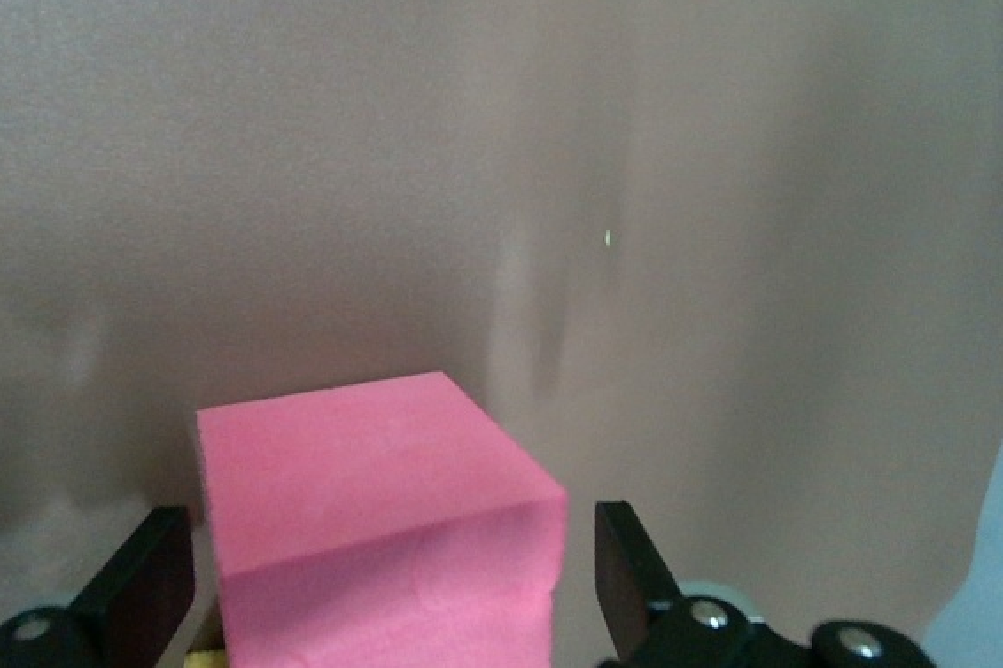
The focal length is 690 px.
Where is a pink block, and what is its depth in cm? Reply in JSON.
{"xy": [390, 534], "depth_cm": 10.9}
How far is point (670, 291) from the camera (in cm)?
21.9
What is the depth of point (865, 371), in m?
0.291
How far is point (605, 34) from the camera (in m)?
0.184
